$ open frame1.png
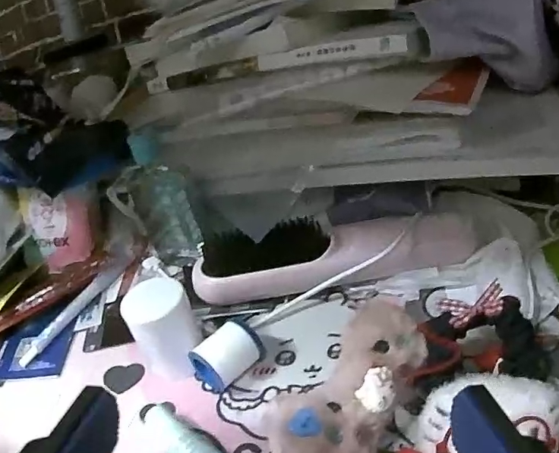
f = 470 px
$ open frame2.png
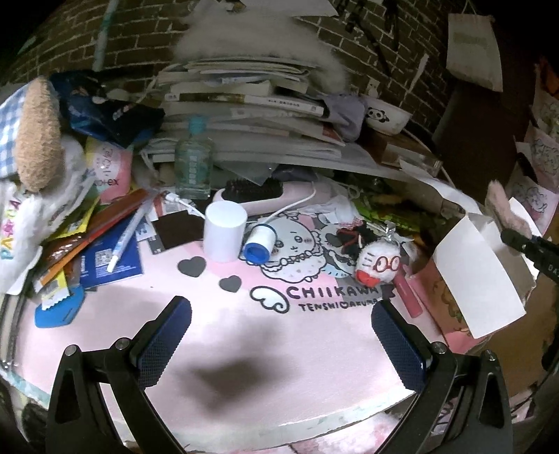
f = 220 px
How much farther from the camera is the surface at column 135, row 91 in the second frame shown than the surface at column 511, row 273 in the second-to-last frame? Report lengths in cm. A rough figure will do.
13 centimetres
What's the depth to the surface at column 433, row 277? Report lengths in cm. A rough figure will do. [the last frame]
25 centimetres
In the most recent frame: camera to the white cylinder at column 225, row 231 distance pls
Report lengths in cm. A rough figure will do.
19 centimetres
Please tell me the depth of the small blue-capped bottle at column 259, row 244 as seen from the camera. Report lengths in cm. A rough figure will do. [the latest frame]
21 centimetres
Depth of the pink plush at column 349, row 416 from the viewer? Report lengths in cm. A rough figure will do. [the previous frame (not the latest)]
19 centimetres
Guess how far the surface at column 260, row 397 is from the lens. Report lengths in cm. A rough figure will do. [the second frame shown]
13 centimetres
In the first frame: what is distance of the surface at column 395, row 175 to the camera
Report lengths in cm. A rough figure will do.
29 centimetres
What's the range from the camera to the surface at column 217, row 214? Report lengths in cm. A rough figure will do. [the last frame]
19 centimetres
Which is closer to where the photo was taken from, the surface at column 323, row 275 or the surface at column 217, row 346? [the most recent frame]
the surface at column 217, row 346
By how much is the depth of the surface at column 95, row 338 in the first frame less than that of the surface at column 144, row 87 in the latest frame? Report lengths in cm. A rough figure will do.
9 centimetres
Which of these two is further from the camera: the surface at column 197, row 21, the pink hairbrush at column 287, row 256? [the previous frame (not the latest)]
the surface at column 197, row 21
